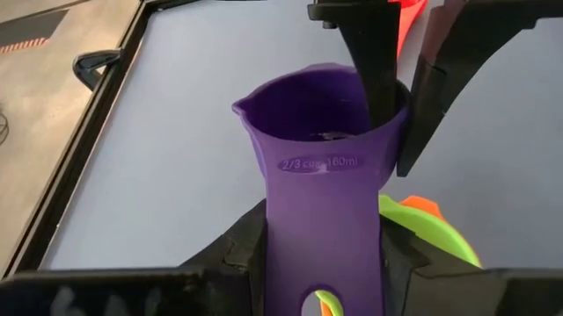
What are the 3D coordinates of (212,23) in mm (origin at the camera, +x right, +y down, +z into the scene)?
(-106, -204, 418)

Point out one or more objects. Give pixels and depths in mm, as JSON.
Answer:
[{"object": "purple measuring cup", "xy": [321, 132], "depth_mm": 148}, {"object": "handle", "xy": [324, 233], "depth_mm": 85}]

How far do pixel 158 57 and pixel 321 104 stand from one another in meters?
0.362

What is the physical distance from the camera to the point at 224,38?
392 millimetres

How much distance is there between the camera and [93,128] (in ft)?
1.197

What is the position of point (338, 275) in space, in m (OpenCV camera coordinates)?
(0.015, 0.032, 0.081)

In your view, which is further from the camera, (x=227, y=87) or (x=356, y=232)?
(x=227, y=87)

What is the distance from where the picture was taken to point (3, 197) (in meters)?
1.816

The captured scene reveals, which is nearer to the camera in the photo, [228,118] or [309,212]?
[309,212]

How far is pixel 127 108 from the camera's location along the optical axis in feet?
1.233

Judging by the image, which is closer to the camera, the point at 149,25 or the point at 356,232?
the point at 356,232

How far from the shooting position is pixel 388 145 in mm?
102

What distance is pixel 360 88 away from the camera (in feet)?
0.418

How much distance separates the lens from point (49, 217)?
12.25 inches

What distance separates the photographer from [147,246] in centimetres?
27.2

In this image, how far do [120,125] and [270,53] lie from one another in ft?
0.693

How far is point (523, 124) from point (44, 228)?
471mm

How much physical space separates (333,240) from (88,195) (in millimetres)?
337
